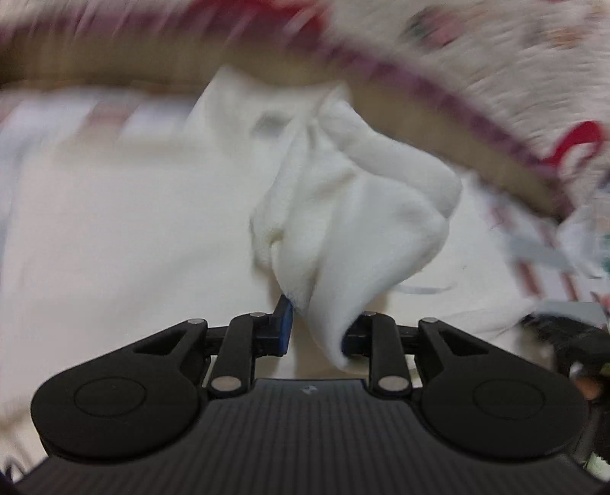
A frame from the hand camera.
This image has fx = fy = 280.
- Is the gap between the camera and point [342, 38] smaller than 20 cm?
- No.
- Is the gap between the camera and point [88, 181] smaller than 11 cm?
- No.
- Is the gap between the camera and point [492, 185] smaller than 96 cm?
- Yes.
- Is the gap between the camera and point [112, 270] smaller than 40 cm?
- Yes.
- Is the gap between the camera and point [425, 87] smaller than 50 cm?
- Yes.
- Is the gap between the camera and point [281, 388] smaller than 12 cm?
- Yes.
